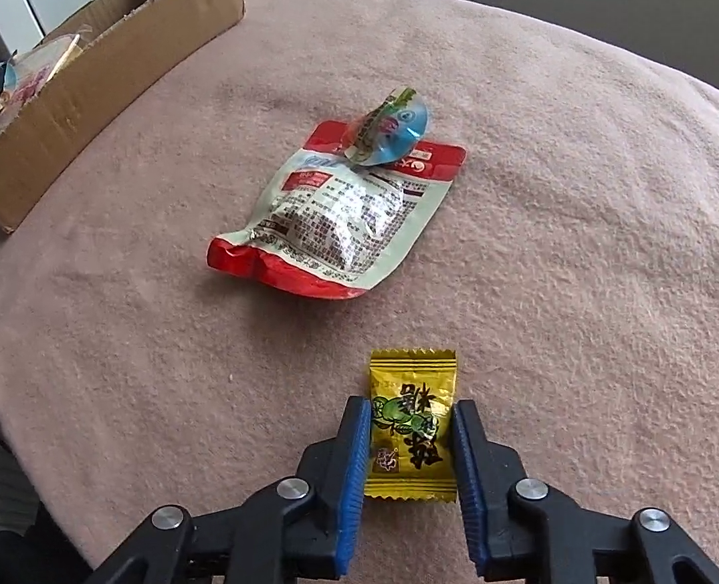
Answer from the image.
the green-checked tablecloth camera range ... Not in frame
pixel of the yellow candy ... 414,425
